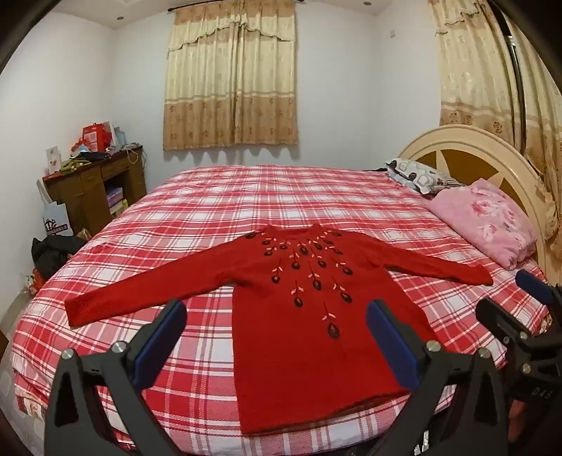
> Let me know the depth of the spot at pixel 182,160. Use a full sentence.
Along the camera's viewing axis, the spot at pixel 182,160 is 222.4 centimetres out.
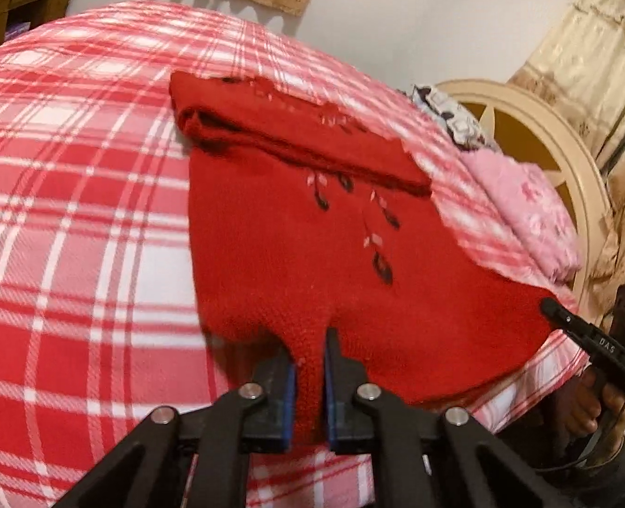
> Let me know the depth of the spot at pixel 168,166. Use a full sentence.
Along the camera's viewing axis, the spot at pixel 168,166 is 21.2 centimetres out.
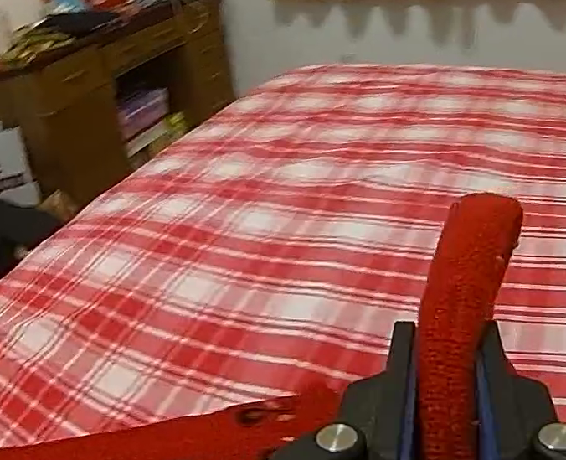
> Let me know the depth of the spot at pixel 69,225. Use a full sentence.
Along the camera's viewing axis, the spot at pixel 69,225 is 91.7 centimetres out.
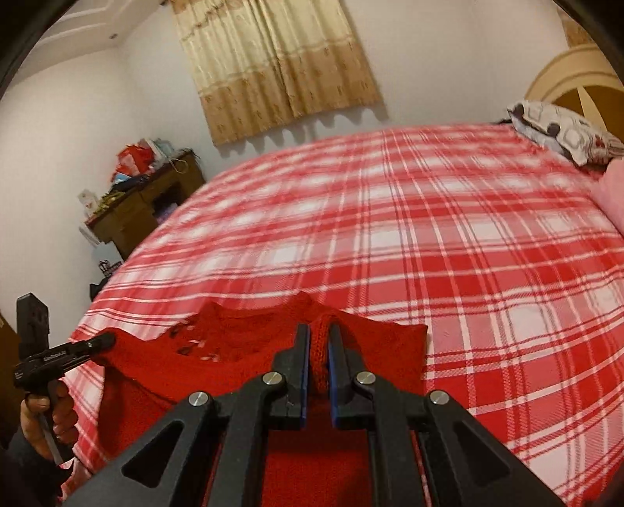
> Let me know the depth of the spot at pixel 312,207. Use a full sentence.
Along the camera's viewing axis, the spot at pixel 312,207 is 51.1 centimetres out.
